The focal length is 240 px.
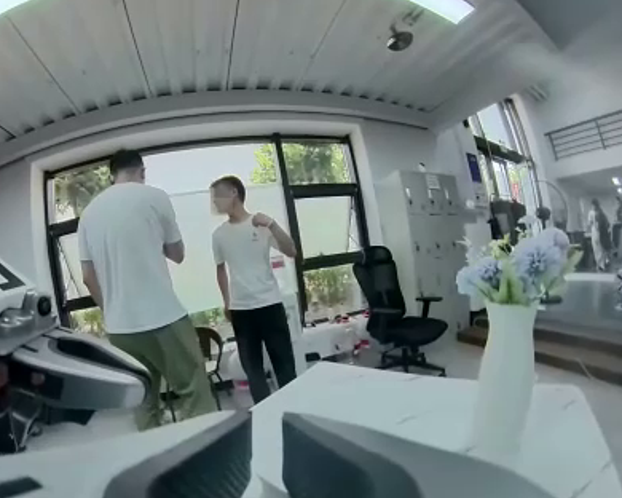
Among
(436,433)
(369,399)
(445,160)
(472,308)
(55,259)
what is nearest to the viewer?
(436,433)

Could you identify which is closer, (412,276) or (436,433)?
(436,433)

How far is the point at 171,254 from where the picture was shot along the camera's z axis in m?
1.067

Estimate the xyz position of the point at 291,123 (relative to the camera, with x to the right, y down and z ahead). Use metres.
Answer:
(-0.181, -1.363, 2.533)

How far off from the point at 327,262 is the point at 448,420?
8.113 feet

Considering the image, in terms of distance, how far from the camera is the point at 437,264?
97.47 inches

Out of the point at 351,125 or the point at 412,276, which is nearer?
the point at 412,276

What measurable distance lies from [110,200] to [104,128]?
154.1 cm

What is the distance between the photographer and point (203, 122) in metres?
2.102

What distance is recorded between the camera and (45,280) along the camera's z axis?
1455 mm

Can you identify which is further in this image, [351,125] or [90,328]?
[351,125]

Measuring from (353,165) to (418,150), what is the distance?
98.2 cm

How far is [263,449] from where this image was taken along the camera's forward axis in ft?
1.093

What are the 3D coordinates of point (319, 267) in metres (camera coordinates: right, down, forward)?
(0.103, 0.207, 2.776)

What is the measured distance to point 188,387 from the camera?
0.943 metres

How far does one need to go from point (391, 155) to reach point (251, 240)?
7.470 ft

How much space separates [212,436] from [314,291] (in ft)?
8.943

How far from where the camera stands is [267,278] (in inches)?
60.46

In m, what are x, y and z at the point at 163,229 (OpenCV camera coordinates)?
(-0.694, -0.117, 1.021)

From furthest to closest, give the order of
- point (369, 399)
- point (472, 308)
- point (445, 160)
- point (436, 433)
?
point (445, 160) > point (472, 308) > point (369, 399) > point (436, 433)

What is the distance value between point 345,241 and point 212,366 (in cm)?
207.2

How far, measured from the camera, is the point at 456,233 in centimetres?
266.7

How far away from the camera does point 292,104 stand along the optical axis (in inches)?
93.81
